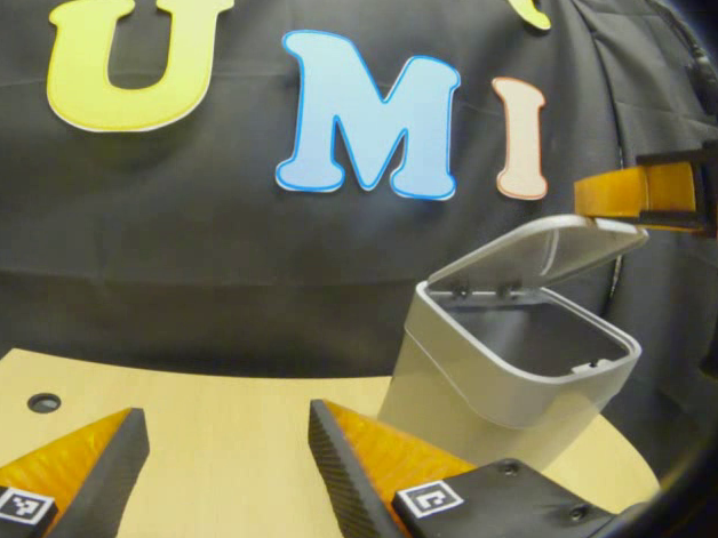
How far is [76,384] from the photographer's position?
1.399 feet

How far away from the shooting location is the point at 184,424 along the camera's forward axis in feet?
1.413

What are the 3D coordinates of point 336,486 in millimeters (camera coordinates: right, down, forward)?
(1, 77, 99)

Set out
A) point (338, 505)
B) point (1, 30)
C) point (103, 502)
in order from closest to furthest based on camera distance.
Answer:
point (103, 502) < point (338, 505) < point (1, 30)

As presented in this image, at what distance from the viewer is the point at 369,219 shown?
2.156 feet

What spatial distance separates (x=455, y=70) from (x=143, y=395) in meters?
0.926

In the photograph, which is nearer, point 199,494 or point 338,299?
point 199,494

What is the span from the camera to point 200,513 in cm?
29.2

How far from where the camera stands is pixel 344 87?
589mm

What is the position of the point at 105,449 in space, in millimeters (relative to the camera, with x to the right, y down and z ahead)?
(-71, 67, 81)

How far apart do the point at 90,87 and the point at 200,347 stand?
1.846 feet

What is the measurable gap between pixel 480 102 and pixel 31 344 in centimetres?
108.6

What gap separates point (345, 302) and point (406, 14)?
70.0 centimetres

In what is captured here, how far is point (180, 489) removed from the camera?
1.039 ft

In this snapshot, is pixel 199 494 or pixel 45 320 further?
pixel 45 320

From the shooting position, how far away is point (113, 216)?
0.485 metres

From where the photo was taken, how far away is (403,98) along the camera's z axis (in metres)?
0.636
